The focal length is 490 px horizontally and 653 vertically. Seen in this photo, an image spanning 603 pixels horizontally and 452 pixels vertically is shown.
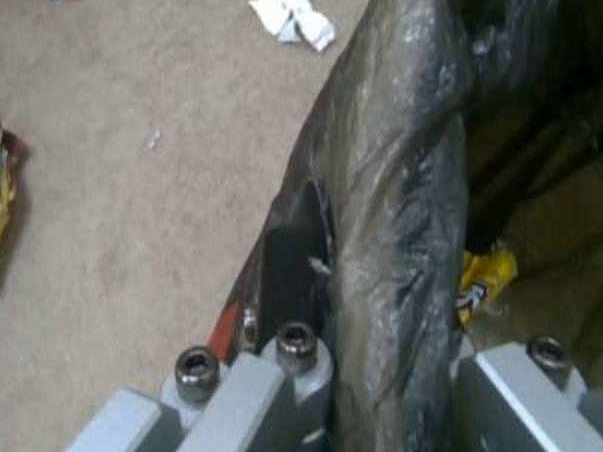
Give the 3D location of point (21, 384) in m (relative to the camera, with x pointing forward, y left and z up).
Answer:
(0.485, 0.288, -0.123)

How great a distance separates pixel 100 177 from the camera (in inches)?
24.22

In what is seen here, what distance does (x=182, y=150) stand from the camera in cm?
63.8

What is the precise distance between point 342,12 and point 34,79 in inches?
18.48

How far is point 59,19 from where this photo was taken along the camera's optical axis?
753mm

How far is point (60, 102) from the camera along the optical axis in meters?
0.674

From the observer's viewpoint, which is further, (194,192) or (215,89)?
(215,89)

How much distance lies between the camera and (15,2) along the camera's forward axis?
0.771 m

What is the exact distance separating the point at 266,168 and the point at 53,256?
270mm

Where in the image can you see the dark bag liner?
[392, 253]

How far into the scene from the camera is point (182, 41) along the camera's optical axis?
0.734m

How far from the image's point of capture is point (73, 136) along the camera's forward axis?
64.5 cm

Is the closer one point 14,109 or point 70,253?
point 70,253

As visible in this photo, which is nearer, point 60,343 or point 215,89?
point 60,343

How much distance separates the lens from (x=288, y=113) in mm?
671

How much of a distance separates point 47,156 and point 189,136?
0.190 m

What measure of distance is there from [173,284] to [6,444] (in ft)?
0.655

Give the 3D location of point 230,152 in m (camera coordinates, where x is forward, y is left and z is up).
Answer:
(0.638, 0.093, 0.072)
